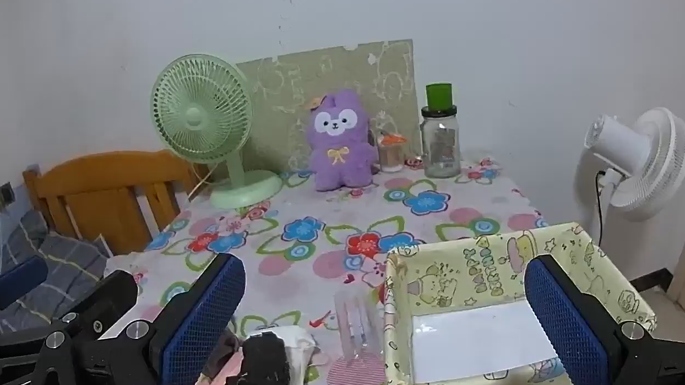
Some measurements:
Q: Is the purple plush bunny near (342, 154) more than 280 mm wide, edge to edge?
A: no
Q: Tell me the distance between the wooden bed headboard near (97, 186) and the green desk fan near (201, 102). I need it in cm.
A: 66.5 cm
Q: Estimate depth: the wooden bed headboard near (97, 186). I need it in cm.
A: 79.7 cm
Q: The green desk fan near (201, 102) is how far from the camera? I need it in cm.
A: 54.5 cm
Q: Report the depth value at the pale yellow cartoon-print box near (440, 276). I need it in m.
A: 0.312 m
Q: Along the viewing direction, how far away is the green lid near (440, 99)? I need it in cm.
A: 64.9 cm
